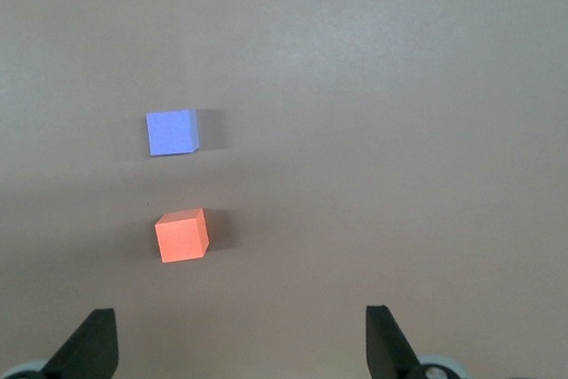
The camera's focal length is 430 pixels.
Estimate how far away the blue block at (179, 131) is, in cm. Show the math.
Actual size ≈ 6.7 cm
Opposite edges: (149, 134), (197, 130)
Size in the image = √((197 − 149)² + (134 − 130)²) = 48 px
Depth = focal length × actual size ÷ size in the image = 430 × 6.7 ÷ 48 = 60.0 cm
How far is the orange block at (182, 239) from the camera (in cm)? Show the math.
Actual size ≈ 7.4 cm
Opposite edges: (178, 211), (186, 259)
Size in the image = √((186 − 178)² + (259 − 211)²) = 49 px
Depth = focal length × actual size ÷ size in the image = 430 × 7.4 ÷ 49 = 64.9 cm
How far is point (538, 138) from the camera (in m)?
0.654
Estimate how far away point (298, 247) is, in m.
0.688
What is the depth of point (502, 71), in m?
0.638
